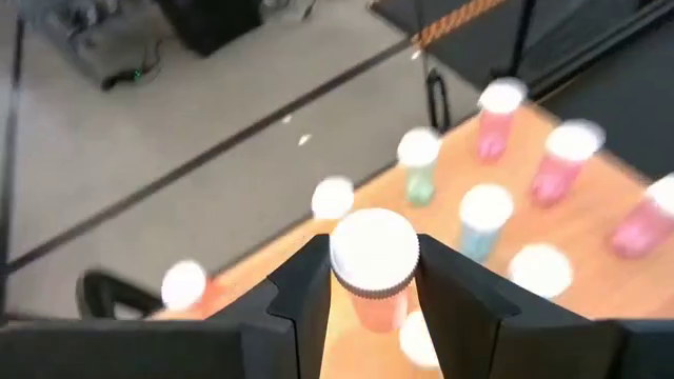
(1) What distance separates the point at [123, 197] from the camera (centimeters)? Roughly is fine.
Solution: I'd say 160cm.
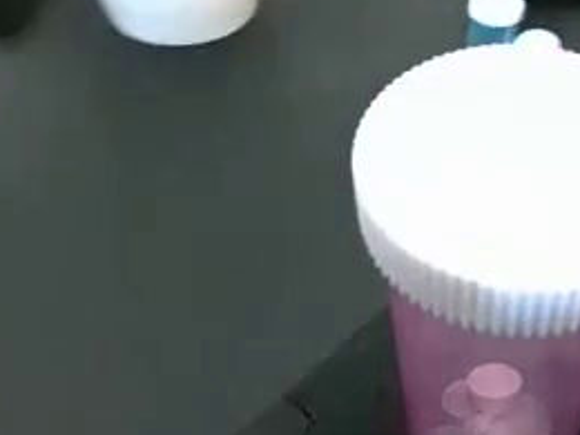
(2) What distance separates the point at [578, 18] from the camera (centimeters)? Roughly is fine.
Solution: I'd say 45cm.
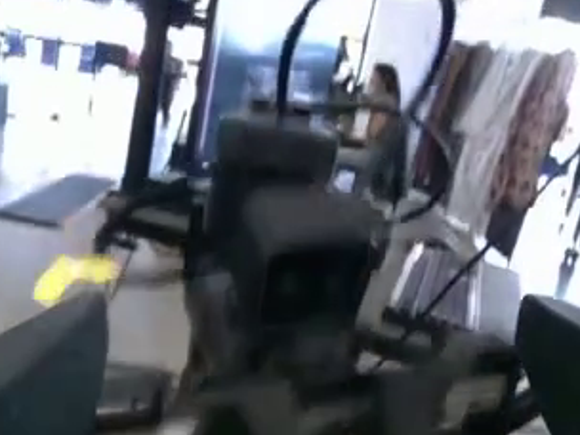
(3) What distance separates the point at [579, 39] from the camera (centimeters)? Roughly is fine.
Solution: I'd say 492cm.
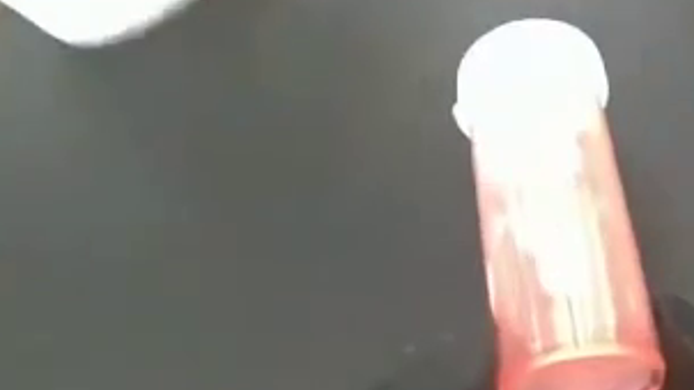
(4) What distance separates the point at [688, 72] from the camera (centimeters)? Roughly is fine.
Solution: I'd say 14cm.
